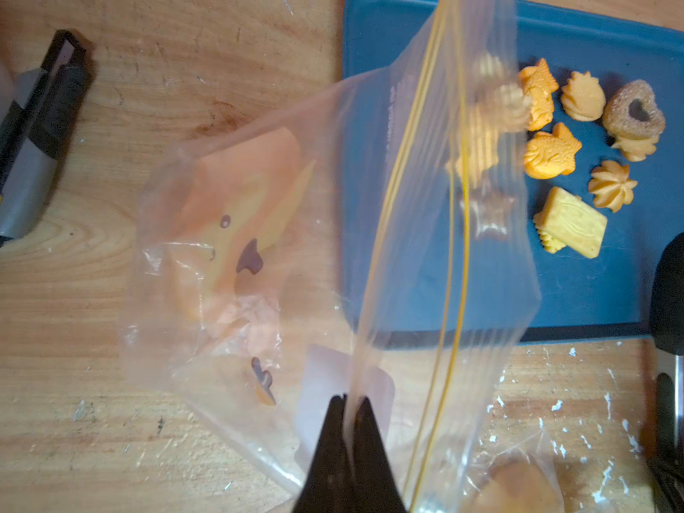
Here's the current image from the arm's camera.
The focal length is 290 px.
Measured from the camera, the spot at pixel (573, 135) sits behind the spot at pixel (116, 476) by 2 inches.
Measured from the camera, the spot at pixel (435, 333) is 9 inches away.
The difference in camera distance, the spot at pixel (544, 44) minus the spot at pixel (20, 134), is 3 inches.
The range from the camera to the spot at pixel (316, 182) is 8 inches.
